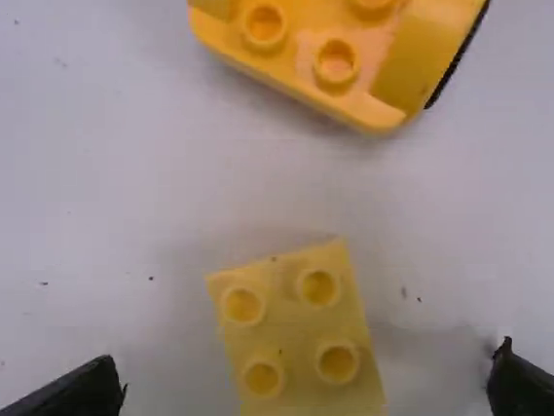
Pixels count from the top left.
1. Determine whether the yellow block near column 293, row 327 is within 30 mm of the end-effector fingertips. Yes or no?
yes
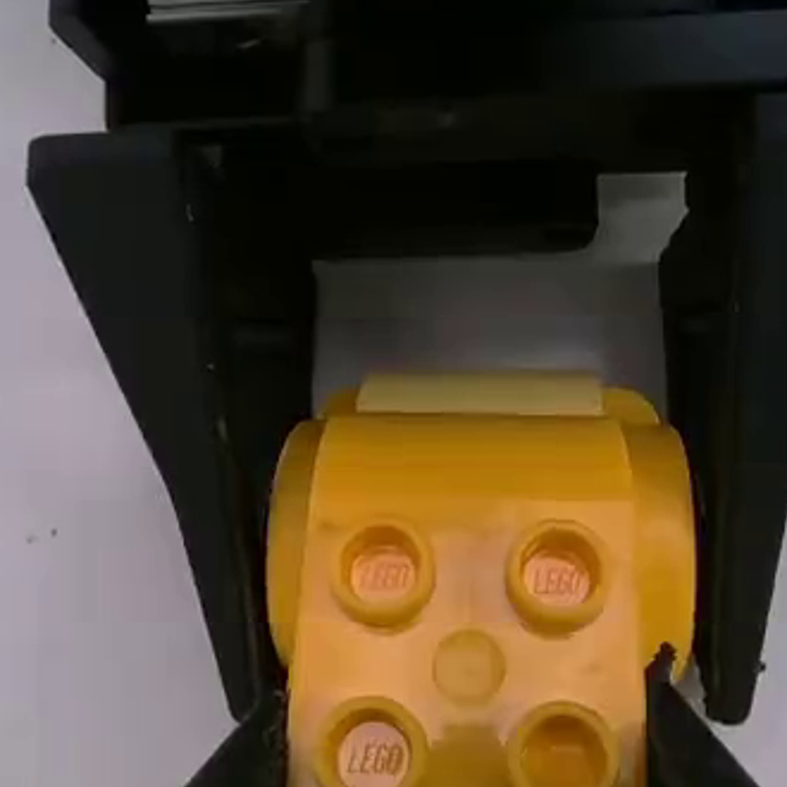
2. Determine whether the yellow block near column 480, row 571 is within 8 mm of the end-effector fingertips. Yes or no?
no
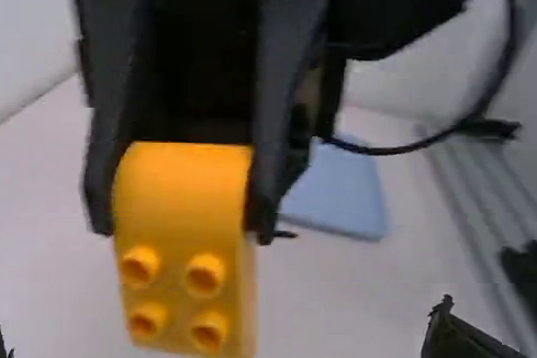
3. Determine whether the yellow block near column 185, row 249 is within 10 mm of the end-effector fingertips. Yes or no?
no
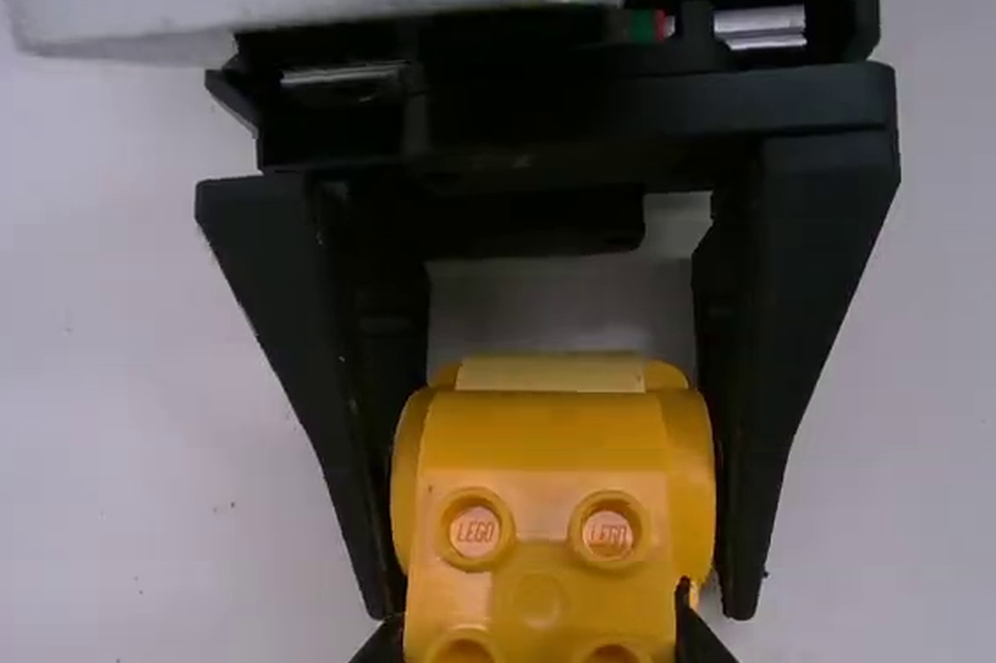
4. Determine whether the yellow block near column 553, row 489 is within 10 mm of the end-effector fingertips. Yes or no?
no
